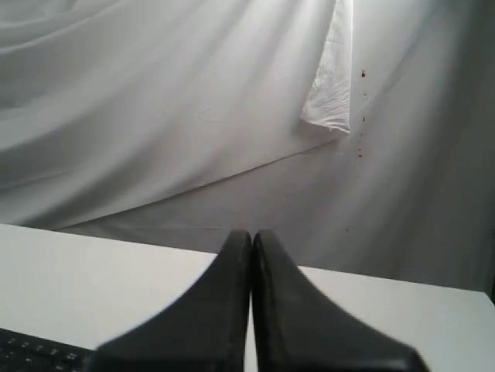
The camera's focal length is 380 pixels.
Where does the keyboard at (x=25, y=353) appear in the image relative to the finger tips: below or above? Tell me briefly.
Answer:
In the image, the keyboard at (x=25, y=353) is below the finger tips.
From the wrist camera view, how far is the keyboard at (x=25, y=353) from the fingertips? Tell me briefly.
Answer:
Looks like 41.7 cm.
